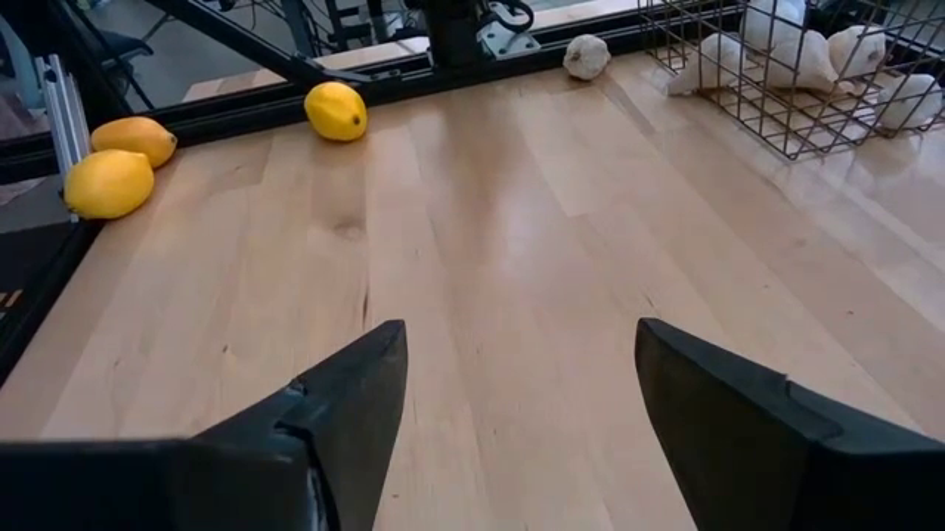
Q: Give me the fingertip distance to the yellow fruit near (x=335, y=109). Answer in a sentence.
A: That's about 387 millimetres.
